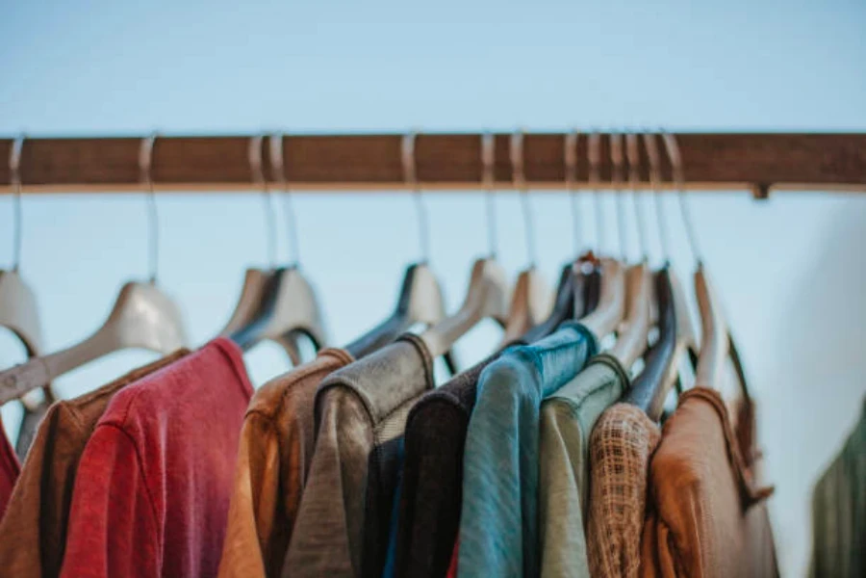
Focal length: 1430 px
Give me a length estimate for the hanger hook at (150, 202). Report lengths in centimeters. 9.2 cm
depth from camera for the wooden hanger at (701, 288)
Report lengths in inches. 34.6 in
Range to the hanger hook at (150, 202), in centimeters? 93.9 cm
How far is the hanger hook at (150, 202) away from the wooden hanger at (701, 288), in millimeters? 361 mm
